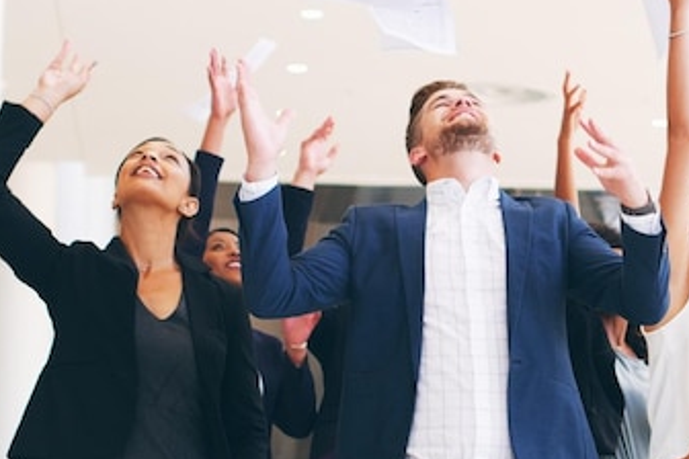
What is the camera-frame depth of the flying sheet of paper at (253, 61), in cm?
476.2
